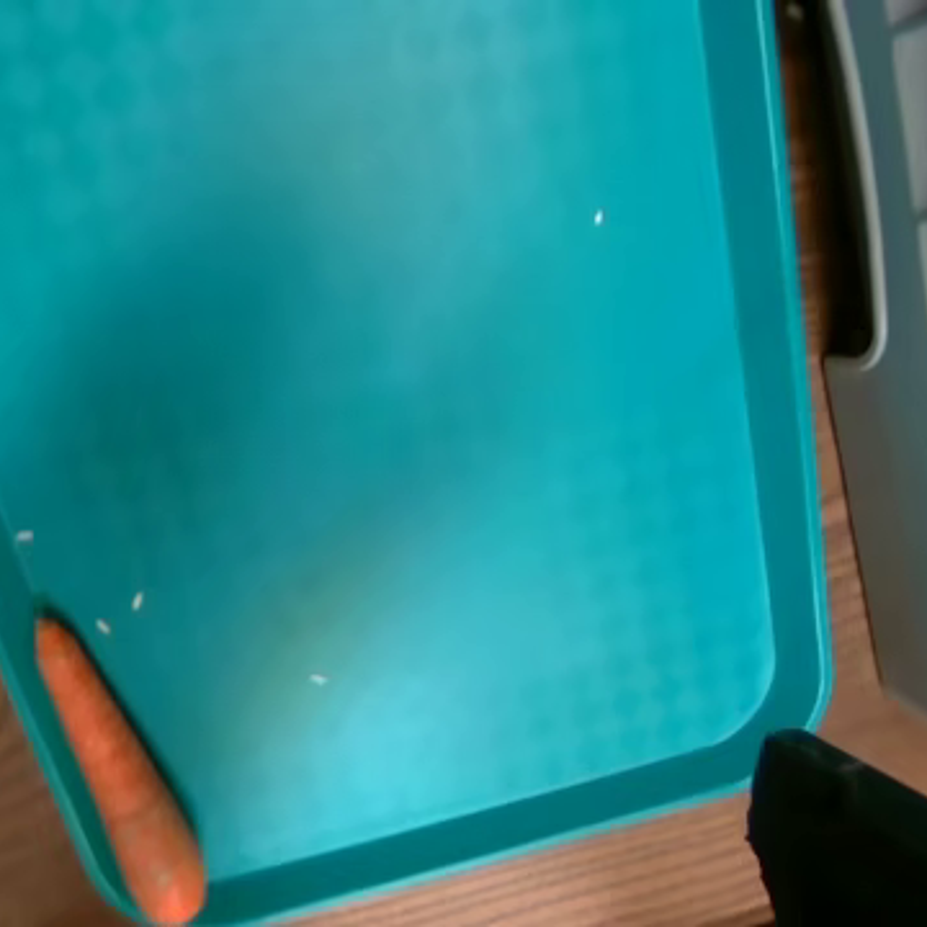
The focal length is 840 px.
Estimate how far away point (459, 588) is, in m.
0.316
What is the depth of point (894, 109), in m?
0.238
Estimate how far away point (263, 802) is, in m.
0.334
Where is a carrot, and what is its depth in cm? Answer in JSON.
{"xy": [148, 833], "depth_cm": 30.6}
